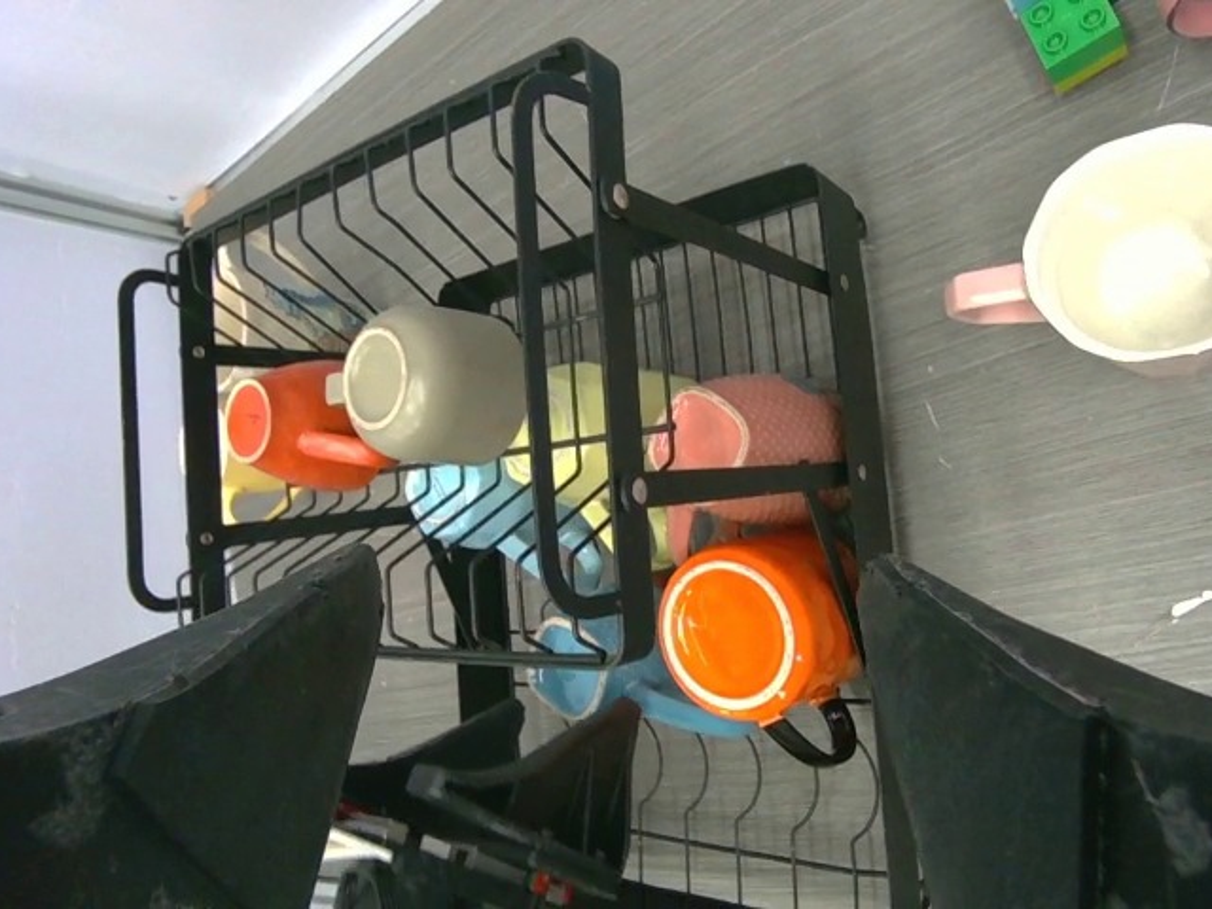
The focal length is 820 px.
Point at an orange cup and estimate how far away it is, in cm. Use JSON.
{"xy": [762, 625], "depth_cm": 37.4}
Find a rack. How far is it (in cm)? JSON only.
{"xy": [608, 209], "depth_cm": 26.0}
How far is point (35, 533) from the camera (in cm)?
78.3
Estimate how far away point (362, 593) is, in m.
0.138
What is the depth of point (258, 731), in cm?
10.0
